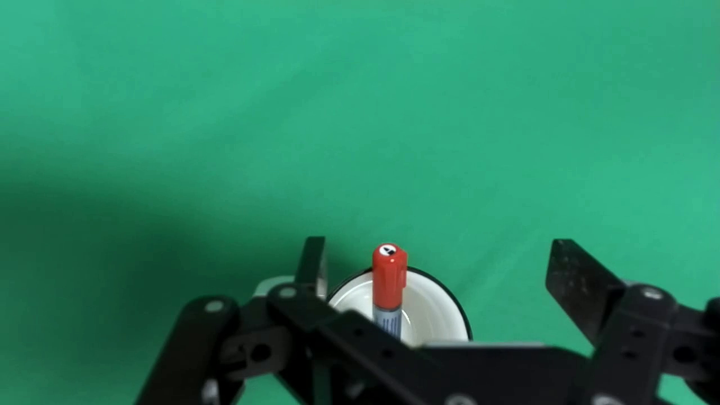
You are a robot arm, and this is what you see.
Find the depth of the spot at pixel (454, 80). 381 mm
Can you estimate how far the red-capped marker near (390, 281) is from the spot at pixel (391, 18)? 270 mm
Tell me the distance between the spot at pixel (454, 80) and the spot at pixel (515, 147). 83 mm
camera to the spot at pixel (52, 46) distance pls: 327 mm
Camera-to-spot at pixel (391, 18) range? 387 mm
